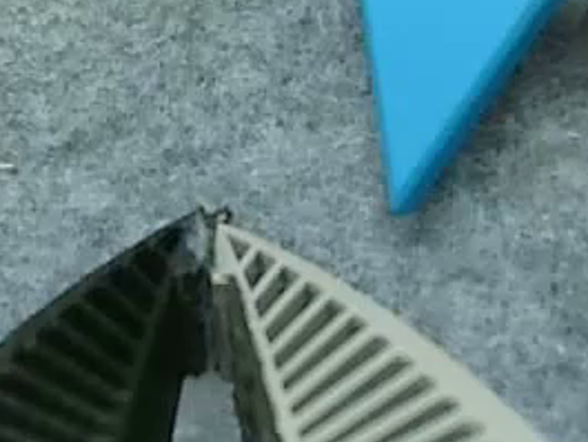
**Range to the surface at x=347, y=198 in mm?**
137 mm.

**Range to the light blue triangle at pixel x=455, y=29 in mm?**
126 mm.

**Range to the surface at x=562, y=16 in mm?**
133 mm.

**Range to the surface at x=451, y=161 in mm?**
135 mm.

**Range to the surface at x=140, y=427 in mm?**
103 mm.

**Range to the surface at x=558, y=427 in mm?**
134 mm.

